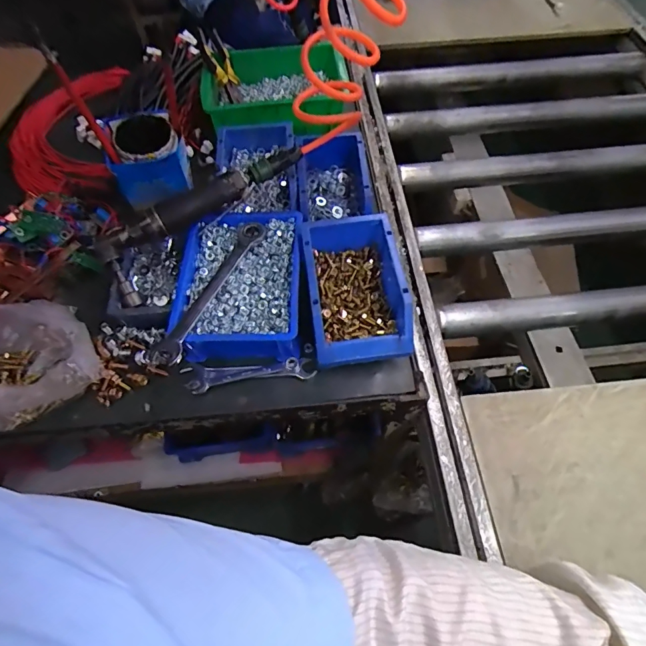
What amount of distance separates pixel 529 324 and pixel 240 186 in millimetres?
428

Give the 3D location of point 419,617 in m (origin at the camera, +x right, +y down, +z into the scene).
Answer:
(0.061, 0.186, 0.269)

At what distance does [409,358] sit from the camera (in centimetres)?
51.1

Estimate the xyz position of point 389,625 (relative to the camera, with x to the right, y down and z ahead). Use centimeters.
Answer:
(4.0, 18.4, 26.0)

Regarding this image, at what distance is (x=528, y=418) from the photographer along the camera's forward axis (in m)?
0.49

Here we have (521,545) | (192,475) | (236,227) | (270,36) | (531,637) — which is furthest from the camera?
(270,36)

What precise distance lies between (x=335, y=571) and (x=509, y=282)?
731mm

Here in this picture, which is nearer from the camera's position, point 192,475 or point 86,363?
point 86,363

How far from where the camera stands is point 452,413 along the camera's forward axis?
496 millimetres

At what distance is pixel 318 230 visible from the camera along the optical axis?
1.775 feet

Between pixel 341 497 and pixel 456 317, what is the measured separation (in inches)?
25.91

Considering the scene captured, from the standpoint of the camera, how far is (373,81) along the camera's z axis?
2.757 ft

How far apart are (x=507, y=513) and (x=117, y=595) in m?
0.40

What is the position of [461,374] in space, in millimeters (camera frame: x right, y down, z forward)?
(258, 96, 795)

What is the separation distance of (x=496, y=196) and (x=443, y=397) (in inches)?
25.30

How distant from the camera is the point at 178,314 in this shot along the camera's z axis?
489 mm

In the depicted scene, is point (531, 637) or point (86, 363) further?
point (86, 363)

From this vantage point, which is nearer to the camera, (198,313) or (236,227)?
(198,313)

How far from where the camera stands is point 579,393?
0.50 m

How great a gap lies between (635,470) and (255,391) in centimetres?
42.3

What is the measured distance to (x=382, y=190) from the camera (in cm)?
67.4

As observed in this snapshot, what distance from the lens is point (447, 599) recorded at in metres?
0.28

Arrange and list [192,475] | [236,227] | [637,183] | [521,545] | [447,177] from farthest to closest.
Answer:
1. [637,183]
2. [192,475]
3. [447,177]
4. [236,227]
5. [521,545]
